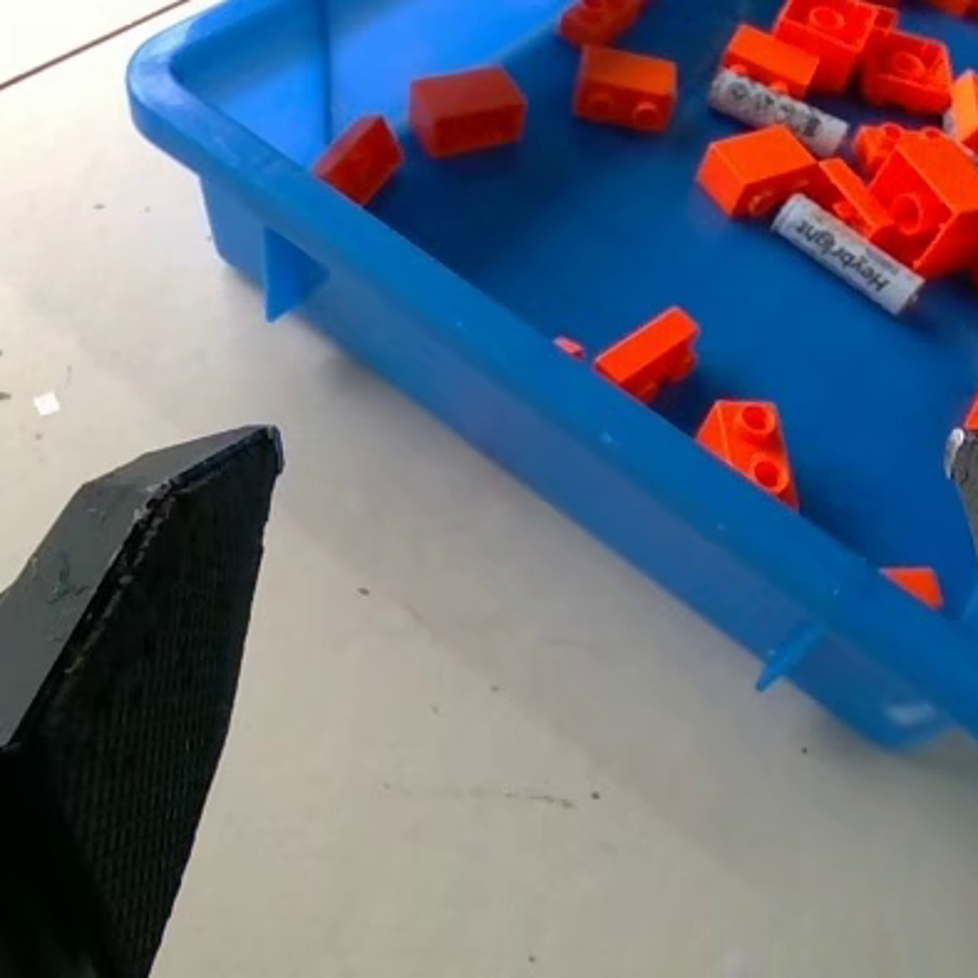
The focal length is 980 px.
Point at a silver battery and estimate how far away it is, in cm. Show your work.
Pixel: (872, 271)
Endpoints: (783, 209), (911, 299)
Size in the image = √((911 − 783)² + (299 − 209)²) = 156 px
Physical size ≈ 4.4 cm
Distance = focal length × physical size ÷ size in the image = 980 × 4.4 ÷ 156 = 27.6 cm
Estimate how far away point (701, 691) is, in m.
0.209
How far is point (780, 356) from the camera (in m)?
0.265
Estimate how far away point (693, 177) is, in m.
0.299
